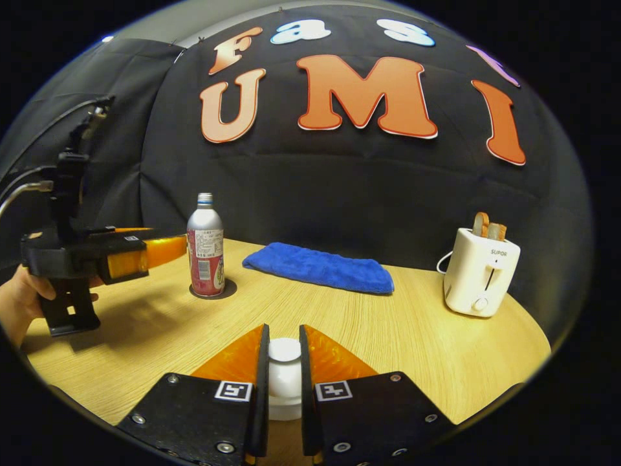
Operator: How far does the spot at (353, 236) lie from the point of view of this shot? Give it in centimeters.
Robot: approximately 55.3 cm
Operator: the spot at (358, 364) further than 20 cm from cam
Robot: no
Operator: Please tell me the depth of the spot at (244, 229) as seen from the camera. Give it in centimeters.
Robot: approximately 65.7 cm
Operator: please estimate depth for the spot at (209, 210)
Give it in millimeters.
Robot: approximately 299 mm
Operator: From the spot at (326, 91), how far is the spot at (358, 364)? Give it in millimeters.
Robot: approximately 645 mm
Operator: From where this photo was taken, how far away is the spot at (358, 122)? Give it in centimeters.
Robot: approximately 45.4 cm
